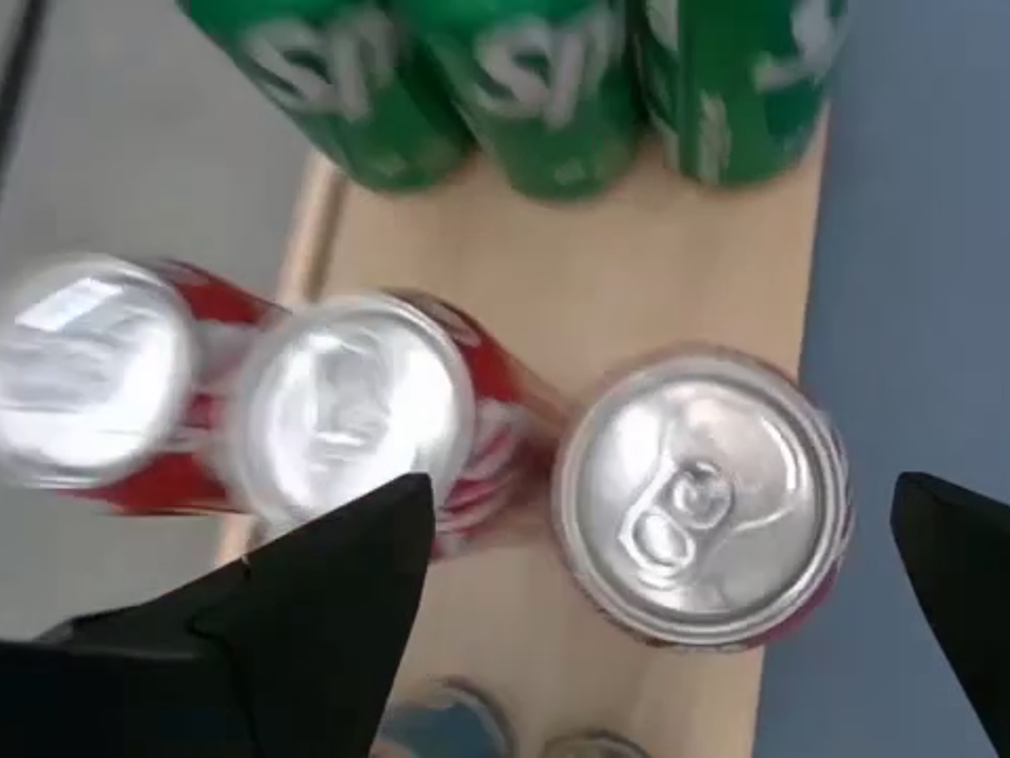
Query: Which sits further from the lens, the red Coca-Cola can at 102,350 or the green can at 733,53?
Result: the green can
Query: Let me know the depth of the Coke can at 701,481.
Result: 12.1 centimeters
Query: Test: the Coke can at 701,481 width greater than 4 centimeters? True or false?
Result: true
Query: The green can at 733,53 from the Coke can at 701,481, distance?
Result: 12.3 centimeters
